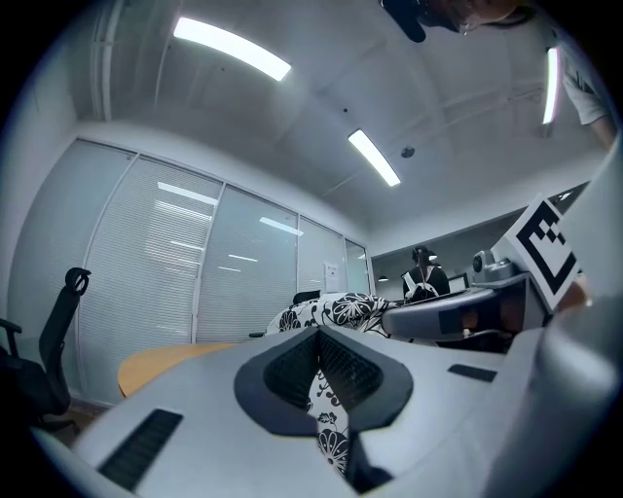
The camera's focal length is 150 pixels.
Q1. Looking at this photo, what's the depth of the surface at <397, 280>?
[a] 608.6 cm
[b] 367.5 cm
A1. b

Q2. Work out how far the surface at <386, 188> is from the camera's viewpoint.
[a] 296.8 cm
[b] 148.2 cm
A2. a

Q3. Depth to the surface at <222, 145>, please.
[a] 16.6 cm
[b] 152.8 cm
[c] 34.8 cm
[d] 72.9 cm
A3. b

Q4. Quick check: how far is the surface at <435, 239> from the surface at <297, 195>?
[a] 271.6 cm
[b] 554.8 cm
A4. a

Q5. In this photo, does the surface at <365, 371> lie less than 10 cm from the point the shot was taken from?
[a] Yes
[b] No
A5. a

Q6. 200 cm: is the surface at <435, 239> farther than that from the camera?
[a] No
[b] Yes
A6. b

